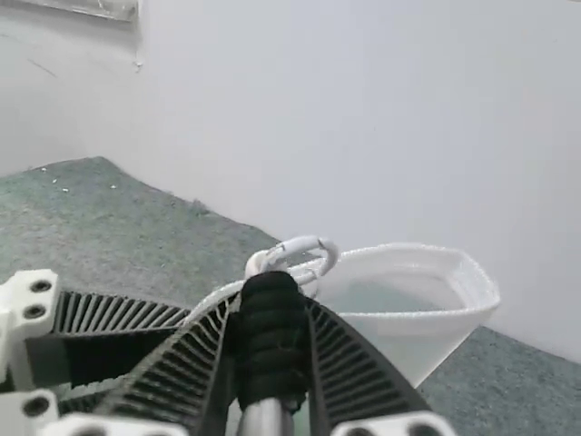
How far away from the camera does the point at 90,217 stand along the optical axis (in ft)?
2.055

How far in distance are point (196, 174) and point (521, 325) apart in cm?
56.9

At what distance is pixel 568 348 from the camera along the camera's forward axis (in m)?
0.514

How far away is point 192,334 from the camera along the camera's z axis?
105mm

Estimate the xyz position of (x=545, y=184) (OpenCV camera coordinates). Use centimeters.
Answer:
(28.1, -3.9, 46.8)

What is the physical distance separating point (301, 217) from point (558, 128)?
372 millimetres

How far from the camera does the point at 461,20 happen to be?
456 mm

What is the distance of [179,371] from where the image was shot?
0.091m

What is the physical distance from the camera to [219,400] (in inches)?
3.66

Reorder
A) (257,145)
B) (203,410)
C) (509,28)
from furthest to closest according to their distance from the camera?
(257,145) → (509,28) → (203,410)

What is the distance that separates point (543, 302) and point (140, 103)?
2.353ft

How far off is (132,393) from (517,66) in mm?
492

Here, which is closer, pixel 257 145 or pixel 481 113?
pixel 481 113

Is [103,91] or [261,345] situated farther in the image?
[103,91]

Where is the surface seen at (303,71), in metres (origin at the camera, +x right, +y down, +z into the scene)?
(0.008, -0.206, 0.574)

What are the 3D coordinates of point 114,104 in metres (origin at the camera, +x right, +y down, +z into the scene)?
(-0.353, -0.219, 0.792)

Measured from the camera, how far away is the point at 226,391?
0.100 m

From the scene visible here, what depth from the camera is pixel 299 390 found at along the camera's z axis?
10.2 cm

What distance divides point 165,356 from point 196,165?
67.7 centimetres

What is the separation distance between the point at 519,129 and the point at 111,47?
0.679m

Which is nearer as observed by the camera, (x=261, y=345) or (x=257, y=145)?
(x=261, y=345)

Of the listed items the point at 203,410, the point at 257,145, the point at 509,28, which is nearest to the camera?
the point at 203,410

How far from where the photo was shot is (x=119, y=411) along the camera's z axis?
0.247 feet
